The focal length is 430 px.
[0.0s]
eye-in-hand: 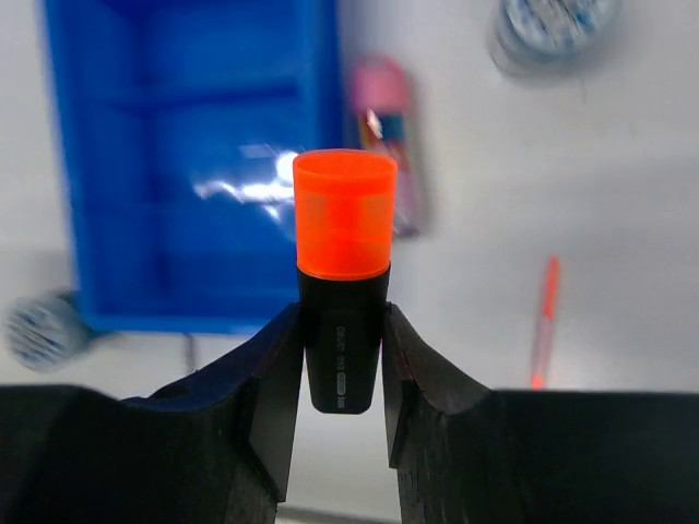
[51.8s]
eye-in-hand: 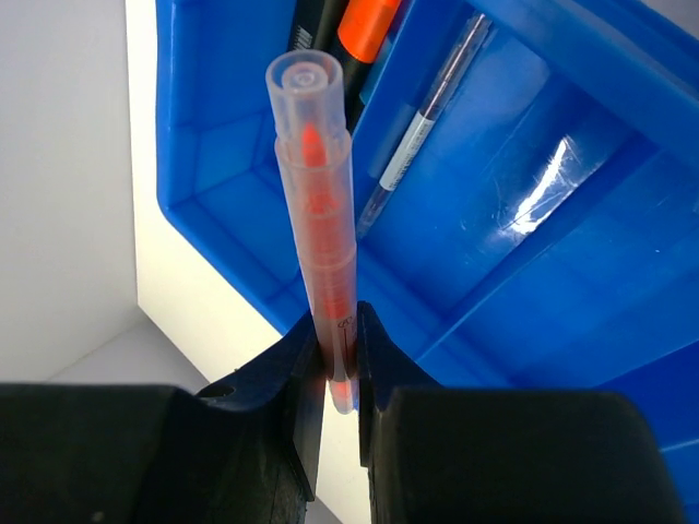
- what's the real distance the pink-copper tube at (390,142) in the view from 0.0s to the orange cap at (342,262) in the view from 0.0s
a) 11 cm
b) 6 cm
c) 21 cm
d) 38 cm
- c
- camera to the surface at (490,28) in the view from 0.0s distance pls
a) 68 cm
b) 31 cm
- b
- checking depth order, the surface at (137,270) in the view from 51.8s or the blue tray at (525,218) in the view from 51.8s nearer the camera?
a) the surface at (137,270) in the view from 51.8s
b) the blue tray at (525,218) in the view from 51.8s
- b
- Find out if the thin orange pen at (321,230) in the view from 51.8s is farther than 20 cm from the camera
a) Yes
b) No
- b
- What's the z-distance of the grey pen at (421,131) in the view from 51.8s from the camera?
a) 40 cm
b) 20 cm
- b
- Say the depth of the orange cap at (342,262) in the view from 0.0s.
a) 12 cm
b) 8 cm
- a
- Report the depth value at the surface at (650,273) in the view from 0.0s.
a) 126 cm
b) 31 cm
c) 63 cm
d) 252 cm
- b
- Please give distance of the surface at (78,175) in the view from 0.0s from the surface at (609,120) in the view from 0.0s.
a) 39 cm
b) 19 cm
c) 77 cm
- a
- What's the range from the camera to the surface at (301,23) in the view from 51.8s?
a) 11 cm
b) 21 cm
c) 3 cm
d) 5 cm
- b
